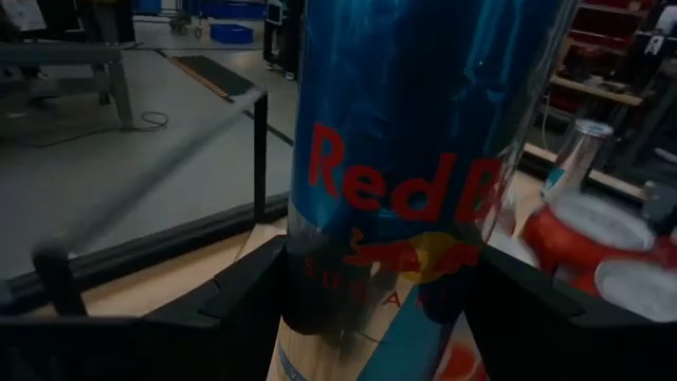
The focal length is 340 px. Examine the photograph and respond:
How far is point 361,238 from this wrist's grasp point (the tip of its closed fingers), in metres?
0.039

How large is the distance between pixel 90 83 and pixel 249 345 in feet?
9.864

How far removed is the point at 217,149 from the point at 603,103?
8.715 feet

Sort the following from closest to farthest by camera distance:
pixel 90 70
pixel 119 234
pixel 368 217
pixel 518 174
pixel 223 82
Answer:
pixel 368 217 → pixel 518 174 → pixel 119 234 → pixel 90 70 → pixel 223 82

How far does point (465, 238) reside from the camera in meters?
0.073

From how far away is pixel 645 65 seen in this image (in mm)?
2144

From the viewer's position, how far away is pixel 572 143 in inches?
20.35

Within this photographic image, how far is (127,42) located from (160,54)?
0.381m

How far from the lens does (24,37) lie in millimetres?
2041

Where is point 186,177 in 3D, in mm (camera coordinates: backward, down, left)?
(-1981, -96, 894)

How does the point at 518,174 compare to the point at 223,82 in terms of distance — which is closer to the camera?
the point at 518,174

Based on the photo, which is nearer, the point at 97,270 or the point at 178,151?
the point at 97,270

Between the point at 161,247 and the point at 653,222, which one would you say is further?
the point at 653,222

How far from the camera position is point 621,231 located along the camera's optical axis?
199mm

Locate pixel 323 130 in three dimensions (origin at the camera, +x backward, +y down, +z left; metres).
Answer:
(-0.068, -0.013, 0.003)

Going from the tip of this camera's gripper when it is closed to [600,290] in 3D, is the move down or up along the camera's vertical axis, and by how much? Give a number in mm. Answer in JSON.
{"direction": "down", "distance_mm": 24}

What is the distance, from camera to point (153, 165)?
75.27 inches

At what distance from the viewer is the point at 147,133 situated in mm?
2325

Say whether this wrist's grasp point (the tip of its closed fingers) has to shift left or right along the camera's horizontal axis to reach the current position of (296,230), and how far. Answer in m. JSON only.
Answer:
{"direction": "left", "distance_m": 0.021}

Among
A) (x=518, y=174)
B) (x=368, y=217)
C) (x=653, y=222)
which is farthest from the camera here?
(x=518, y=174)

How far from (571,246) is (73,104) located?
3.202 m

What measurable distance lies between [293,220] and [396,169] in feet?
0.100

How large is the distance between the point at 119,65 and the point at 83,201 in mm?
980

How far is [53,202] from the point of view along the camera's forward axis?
63.77 inches

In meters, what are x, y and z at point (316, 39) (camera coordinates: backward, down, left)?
(-0.064, -0.029, 0.005)

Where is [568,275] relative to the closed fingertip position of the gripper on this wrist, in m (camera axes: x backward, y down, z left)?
(-0.079, 0.026, -0.117)

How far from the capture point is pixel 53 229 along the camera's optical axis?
1.479 m
